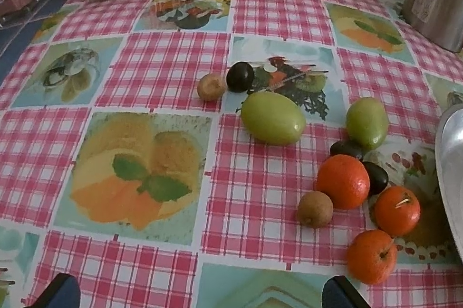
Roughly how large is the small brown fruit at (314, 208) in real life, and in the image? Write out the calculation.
True size: about 2.5 cm
Opposite edges: (314, 191), (314, 228)
Size in pixels = 228 - 191 = 37 px
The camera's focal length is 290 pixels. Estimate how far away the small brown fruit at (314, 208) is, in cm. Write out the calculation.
Distance from the camera = focal length * true size / size in pixels = 290 * 2.5 / 37 = 19.6 cm
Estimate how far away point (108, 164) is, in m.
0.24
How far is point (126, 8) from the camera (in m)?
0.35
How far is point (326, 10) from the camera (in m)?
0.32
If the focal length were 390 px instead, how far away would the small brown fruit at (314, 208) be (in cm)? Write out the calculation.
Distance from the camera = focal length * true size / size in pixels = 390 * 2.5 / 37 = 26.4 cm
